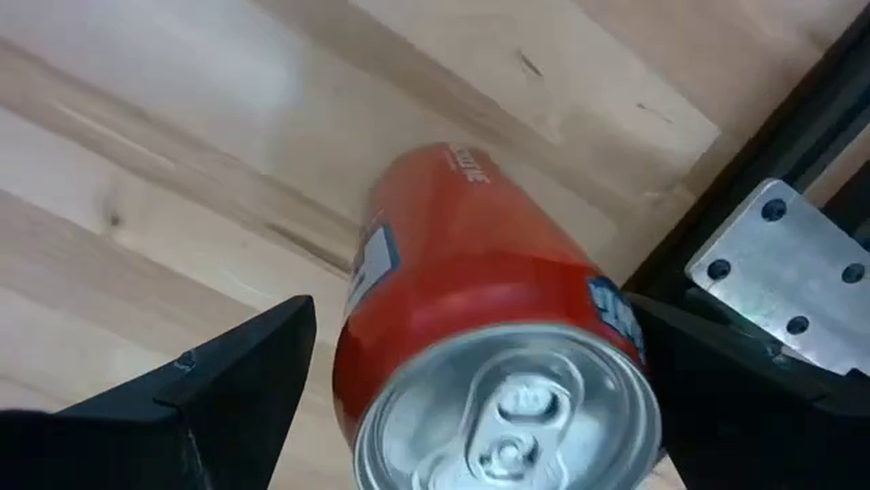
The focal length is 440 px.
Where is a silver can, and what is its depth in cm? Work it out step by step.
Position in the image: (518, 409)
Opposite edges: (370, 406), (657, 406)
Apparent span = 657 − 370 = 287 px
Physical span ≈ 5.1 cm
Distance = focal length × physical span / apparent span = 440 × 5.1 / 287 = 7.8 cm
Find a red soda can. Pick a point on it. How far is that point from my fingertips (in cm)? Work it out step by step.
Where the fingertips would meet: at (474, 319), depth ≈ 10.9 cm
Red soda can: at (494, 394), depth ≈ 7.4 cm
Ahead = object depth − fingertip depth = 7.4 − 10.9 = -3.5 cm
Right of the fingertips ≈ 0.0 cm
Down from the fingertips ≈ 0.6 cm
Straight-line distance = √(ahead² + right² + down²) = √((-3.5)² + 0.0² + 0.6²) = 3.6 cm
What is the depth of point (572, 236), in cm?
19.6
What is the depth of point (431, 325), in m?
0.071
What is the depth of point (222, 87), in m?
0.163
